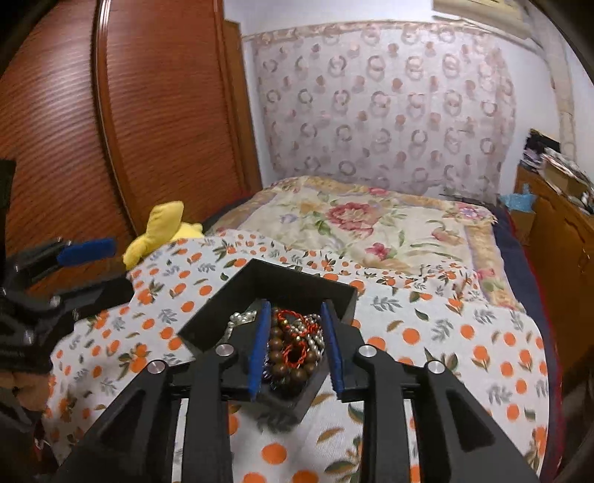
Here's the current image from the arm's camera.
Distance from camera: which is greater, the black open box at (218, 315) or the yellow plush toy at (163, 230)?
the yellow plush toy
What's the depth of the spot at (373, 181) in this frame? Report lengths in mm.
1899mm
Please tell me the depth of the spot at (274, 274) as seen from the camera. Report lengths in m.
0.255m
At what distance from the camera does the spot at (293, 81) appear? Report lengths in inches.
64.1in
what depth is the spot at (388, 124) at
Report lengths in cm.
155.2cm
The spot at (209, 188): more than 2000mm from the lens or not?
no
